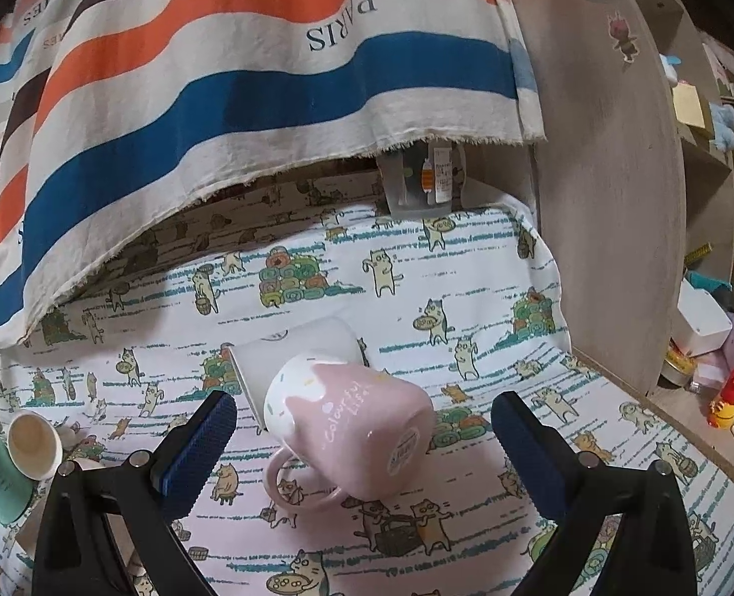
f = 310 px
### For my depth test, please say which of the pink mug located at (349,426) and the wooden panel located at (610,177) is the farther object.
The wooden panel lies farther out.

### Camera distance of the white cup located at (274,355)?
Around 10 inches.

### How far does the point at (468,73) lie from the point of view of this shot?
I'd say 9 inches.

